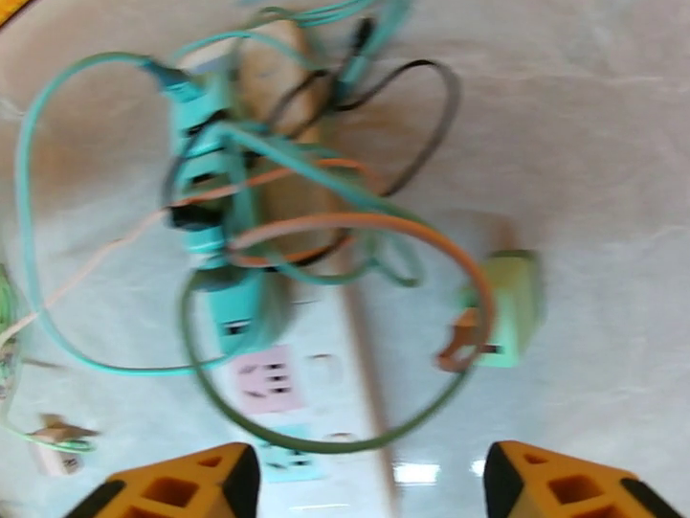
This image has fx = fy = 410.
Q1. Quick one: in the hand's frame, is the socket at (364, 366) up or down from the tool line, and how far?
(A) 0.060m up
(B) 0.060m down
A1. B

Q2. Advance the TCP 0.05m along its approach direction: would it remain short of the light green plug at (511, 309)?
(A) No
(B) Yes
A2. B

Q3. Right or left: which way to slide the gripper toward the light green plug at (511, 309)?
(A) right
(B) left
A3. A

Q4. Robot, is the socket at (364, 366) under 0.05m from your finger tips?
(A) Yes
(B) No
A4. B

